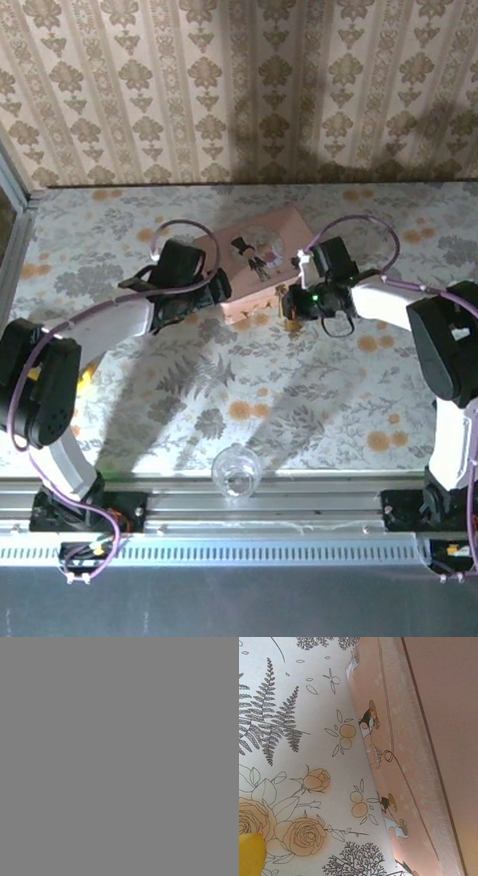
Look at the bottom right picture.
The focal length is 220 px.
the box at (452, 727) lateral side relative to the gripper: right
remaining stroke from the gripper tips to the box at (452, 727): 0.025m
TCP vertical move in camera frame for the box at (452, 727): up
